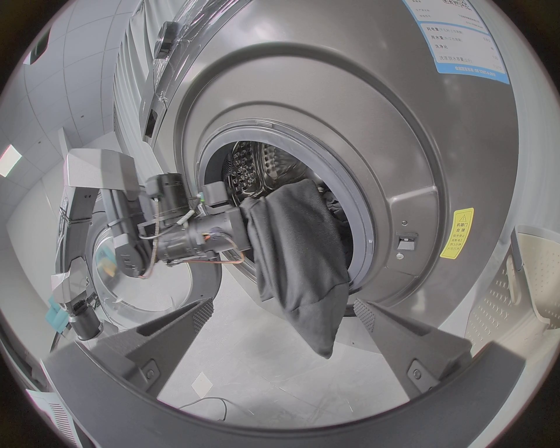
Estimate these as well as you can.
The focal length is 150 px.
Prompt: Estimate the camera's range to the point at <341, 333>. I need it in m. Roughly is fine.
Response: 0.34 m

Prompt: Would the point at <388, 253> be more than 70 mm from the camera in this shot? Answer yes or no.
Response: Yes

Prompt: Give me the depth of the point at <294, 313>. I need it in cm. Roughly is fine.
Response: 17 cm

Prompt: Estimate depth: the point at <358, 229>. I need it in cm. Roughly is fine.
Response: 14 cm

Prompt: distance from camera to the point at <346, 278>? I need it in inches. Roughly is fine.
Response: 7 in

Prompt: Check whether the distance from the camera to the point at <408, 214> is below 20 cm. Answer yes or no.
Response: Yes

